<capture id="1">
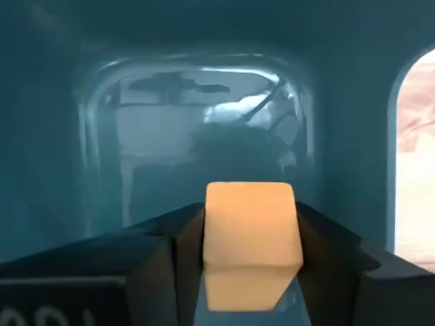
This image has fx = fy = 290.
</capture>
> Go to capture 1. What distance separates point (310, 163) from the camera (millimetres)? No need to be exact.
143
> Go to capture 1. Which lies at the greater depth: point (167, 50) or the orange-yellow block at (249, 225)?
point (167, 50)
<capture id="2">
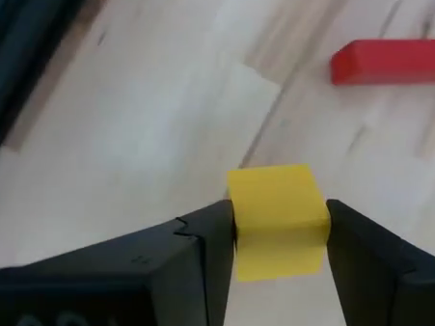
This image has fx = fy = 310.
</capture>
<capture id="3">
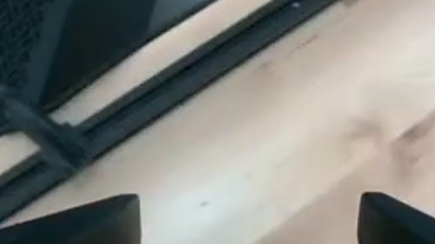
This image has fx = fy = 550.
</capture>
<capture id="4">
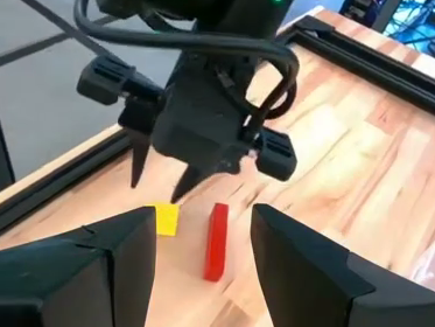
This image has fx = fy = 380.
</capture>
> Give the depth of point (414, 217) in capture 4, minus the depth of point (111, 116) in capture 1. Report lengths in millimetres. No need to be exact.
335
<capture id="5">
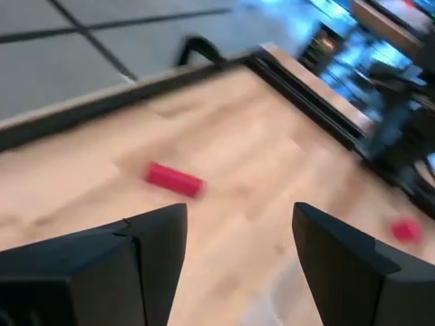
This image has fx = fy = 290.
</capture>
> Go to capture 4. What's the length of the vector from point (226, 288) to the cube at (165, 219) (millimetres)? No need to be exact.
90
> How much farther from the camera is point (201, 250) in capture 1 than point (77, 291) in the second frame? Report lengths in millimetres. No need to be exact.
52
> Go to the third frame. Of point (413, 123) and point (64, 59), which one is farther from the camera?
point (64, 59)
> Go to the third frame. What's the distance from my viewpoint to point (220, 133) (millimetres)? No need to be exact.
336
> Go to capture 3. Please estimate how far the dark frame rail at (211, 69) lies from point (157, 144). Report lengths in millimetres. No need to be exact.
57
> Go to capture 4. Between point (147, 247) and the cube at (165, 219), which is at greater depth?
cube at (165, 219)
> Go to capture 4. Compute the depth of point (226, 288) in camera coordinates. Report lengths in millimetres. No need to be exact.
360
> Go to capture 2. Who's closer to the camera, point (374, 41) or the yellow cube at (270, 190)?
yellow cube at (270, 190)
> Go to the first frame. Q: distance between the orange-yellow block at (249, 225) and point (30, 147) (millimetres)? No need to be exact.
99
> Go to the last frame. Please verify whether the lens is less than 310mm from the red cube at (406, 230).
No.
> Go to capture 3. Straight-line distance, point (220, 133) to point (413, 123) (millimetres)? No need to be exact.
122
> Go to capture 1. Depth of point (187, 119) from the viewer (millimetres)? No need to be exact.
143
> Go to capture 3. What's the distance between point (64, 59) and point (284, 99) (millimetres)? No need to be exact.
393
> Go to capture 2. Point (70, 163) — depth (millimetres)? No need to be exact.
142
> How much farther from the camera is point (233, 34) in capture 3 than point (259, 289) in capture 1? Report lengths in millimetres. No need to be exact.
251
